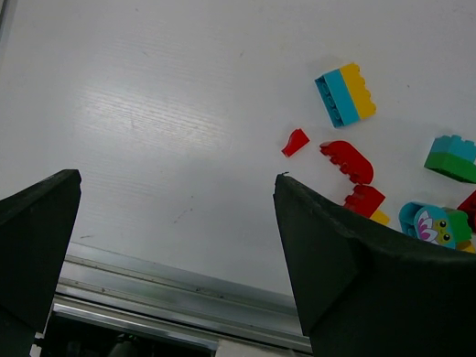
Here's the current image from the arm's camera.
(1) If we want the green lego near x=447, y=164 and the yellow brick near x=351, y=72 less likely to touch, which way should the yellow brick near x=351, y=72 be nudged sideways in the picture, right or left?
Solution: Left.
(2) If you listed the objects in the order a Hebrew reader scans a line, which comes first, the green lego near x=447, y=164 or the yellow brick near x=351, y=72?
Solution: The green lego.
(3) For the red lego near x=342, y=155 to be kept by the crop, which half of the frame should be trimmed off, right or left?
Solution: Left.
